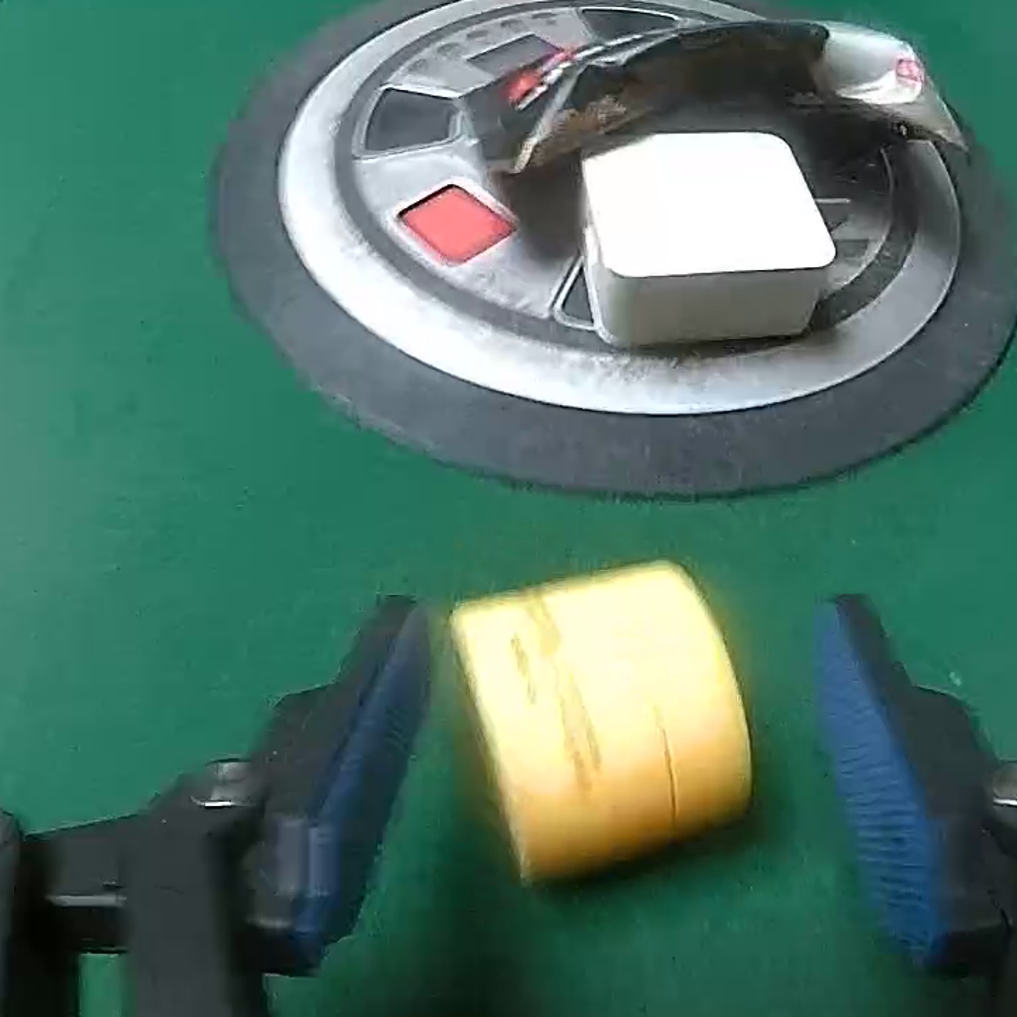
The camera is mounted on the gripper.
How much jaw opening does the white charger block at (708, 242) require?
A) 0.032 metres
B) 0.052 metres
B

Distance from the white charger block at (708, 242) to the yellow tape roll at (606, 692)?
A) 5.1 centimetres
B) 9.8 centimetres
B

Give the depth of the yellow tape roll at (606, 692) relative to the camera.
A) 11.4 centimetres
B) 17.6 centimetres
A

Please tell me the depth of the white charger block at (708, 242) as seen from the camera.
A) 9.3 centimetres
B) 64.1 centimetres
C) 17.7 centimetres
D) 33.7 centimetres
C

